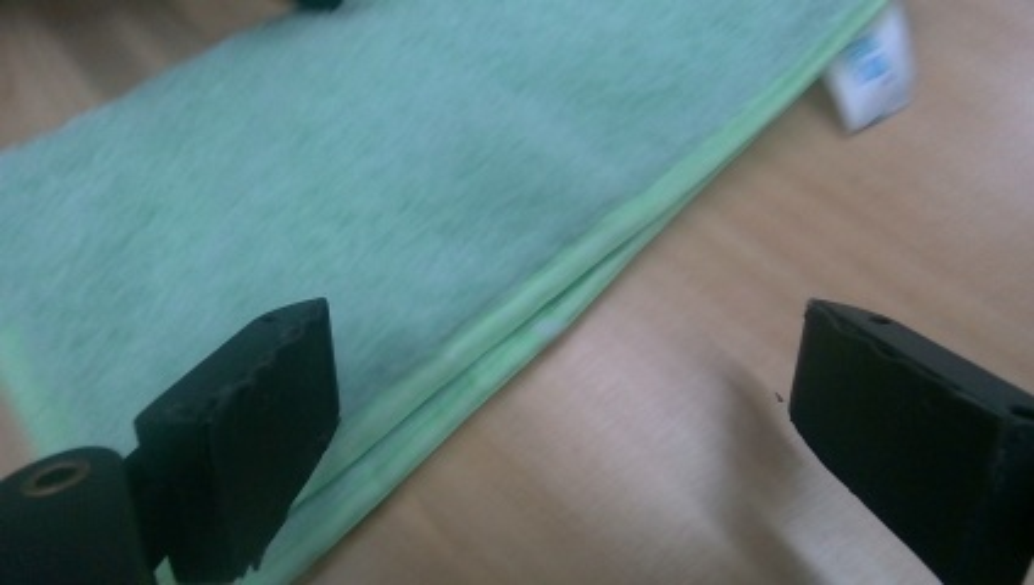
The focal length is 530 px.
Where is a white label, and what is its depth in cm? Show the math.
Pixel: (871, 74)
Endpoints: (839, 112), (908, 44)
Apparent size = sqrt((908 - 839)^2 + (112 - 44)^2) = 97 px
Physical size ≈ 2.5 cm
Depth = focal length * physical size / apparent size = 530 * 2.5 / 97 = 13.7 cm
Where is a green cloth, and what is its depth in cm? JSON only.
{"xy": [418, 159], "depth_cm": 14.0}
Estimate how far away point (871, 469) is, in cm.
7.4
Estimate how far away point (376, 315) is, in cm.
12.1
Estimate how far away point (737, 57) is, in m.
0.14
